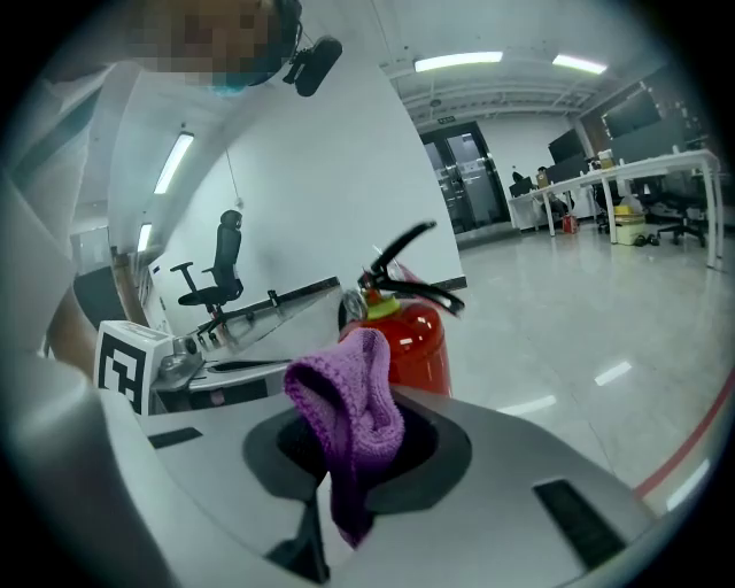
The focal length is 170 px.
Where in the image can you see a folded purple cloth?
(351,425)

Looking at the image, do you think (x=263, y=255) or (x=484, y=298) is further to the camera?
(x=263, y=255)

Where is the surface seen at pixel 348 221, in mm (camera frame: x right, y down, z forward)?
(-125, -632, 1362)

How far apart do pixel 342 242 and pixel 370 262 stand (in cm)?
29.2

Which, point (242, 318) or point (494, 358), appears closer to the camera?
point (494, 358)

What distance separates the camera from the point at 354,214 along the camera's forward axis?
1331 mm

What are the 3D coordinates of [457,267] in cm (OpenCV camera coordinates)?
(72.4, -23.7, 123.5)

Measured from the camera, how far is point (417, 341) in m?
0.15

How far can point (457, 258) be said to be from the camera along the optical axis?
47.83 inches

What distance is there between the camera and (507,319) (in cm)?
69.9

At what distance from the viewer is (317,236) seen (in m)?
1.49

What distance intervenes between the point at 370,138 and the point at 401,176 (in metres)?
0.41

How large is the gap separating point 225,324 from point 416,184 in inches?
87.87

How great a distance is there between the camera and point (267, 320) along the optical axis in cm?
111.9

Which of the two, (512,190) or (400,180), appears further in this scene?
(512,190)

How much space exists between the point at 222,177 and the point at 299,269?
1.70m

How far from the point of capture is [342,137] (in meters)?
1.12

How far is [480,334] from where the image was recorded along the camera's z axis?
0.69 m
